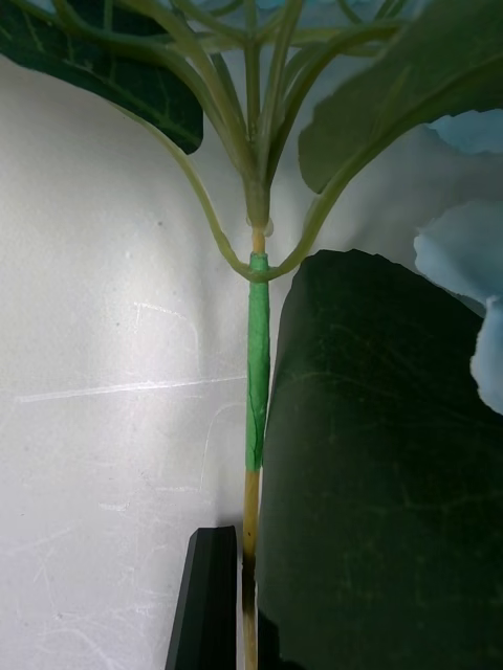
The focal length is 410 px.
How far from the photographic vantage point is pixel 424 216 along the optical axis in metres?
0.09

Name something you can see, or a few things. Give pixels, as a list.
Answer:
- big leaf [387, 461]

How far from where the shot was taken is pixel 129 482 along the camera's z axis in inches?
4.30

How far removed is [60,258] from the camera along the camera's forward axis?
0.343 ft

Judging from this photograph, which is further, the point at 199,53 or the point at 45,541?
the point at 45,541

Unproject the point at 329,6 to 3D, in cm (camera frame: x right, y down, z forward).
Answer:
(1.6, -6.5, 8.0)

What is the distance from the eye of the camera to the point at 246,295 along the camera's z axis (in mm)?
101

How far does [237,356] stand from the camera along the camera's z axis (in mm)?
103

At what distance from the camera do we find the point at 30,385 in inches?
4.29

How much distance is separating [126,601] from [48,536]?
0.092 feet

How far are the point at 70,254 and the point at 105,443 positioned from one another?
5.0 cm

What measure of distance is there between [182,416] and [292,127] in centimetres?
7.3

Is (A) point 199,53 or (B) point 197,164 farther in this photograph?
(B) point 197,164

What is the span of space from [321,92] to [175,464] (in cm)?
9.3

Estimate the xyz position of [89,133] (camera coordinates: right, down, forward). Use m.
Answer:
(-0.039, -0.050, 0.100)

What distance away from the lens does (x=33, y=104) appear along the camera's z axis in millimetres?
101

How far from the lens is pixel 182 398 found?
0.10m

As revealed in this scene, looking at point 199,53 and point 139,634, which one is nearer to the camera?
point 199,53
